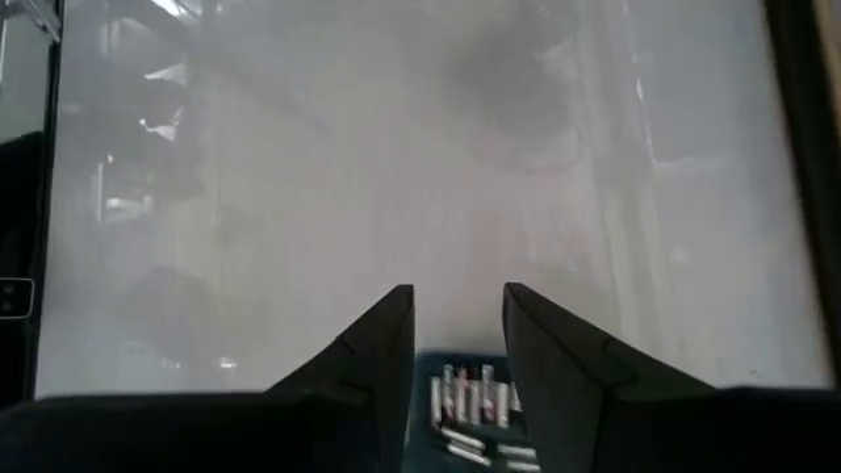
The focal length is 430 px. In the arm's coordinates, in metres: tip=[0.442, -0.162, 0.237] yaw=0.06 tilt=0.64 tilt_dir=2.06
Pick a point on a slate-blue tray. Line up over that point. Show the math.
Slate-blue tray: at (469, 393)
Where the gripper would land: (522, 321)
Gap right in the picture ≈ -0.041 m
Gap up in the picture ≈ -0.053 m
Picture right, in the arm's axes = (cos(yaw), sin(yaw)) = (cos(0.06), sin(0.06)) = (0.998, 0.060)
Picture up, in the arm's axes = (-sin(yaw), cos(yaw)) = (-0.060, 0.998)
Move = gap right * picture right + gap up * picture up = -0.041 * (0.998, 0.060) + (-0.053) * (-0.060, 0.998) = (-0.038, -0.055) m
New position = tip + move = (0.442, -0.162) + (-0.038, -0.055) = (0.404, -0.217) m
Length of the move = sqrt((-0.038)^2 + (-0.055)^2) = 0.067 m
Lined up to begin with (within 0.02 m)? 0.067 >= 0.02, so no
